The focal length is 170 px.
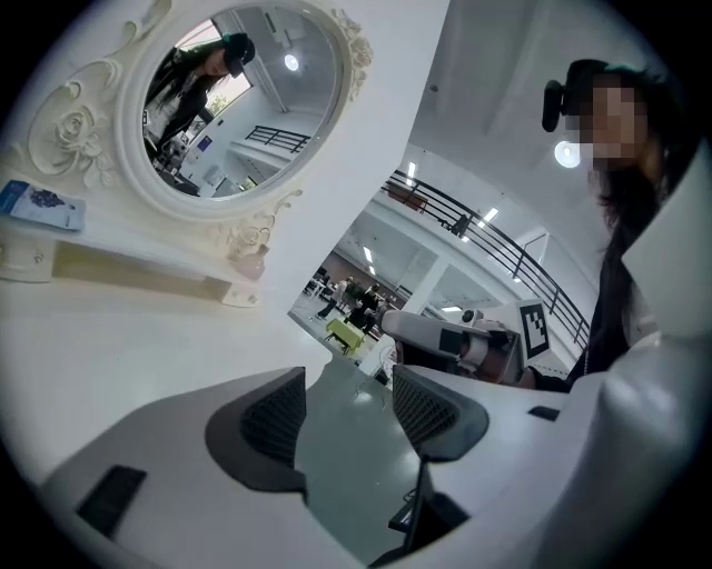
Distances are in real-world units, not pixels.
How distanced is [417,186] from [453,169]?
58.64 inches

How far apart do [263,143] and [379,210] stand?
4039mm

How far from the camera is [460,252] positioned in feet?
8.645

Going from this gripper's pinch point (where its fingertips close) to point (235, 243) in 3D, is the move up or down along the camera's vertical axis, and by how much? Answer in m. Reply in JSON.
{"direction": "up", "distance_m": 0.171}

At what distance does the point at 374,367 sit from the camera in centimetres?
259.3

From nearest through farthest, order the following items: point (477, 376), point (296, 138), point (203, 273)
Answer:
point (477, 376), point (203, 273), point (296, 138)

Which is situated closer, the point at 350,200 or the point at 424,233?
the point at 350,200

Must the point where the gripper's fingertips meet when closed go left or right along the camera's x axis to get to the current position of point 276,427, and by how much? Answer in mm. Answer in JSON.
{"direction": "left", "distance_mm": 53}

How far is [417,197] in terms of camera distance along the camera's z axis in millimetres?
3085

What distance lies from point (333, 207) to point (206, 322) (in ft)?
2.288

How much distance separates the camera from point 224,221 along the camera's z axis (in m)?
0.356

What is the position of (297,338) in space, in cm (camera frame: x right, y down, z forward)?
(-19.2, 18.8, 54.0)

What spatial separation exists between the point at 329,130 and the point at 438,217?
3.346 metres

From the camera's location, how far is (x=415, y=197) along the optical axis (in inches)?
121.59

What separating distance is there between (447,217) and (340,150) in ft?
11.150

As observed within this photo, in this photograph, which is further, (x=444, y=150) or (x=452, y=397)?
(x=444, y=150)

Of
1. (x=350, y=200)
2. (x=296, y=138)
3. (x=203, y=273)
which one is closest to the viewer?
(x=203, y=273)

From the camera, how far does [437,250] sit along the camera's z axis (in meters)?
2.717

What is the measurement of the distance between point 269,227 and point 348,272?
17.451 feet

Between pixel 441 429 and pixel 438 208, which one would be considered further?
pixel 438 208

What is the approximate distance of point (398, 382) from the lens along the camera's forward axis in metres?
0.102

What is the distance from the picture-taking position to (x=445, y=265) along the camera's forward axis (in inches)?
103.77

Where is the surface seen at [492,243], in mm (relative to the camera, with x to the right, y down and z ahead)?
(2969, -851, 2952)

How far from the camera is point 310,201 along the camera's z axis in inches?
23.74

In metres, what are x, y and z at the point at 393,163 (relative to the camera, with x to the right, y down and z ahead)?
(0.276, -0.839, 1.012)

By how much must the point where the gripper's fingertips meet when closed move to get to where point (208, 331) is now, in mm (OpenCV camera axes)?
(-301, 44, 160)

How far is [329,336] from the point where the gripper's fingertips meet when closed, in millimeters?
3423
